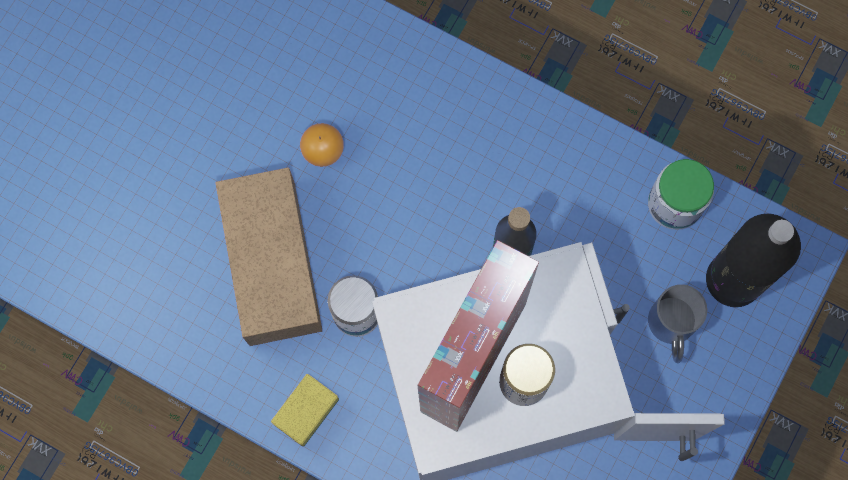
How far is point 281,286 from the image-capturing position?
2075 millimetres

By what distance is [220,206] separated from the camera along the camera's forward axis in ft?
6.905

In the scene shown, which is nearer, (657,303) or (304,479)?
(657,303)

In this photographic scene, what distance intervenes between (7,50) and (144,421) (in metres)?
0.845

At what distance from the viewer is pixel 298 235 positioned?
2.093m

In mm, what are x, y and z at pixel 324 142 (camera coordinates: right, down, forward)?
(-153, -150, 2149)

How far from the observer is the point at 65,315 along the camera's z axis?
84.79 inches

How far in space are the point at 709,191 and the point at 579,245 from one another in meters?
0.270

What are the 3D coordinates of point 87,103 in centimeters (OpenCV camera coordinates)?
(-53.6, -21.8, 223.4)

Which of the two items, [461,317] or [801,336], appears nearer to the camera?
[461,317]

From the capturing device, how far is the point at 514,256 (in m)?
1.640

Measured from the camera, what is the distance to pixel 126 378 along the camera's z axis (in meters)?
2.787

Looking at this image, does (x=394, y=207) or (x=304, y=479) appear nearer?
(x=394, y=207)

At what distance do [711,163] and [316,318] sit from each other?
1.140 meters

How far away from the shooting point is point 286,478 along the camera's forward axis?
2.738 m

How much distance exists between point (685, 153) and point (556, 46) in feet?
1.151

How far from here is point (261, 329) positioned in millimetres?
2060
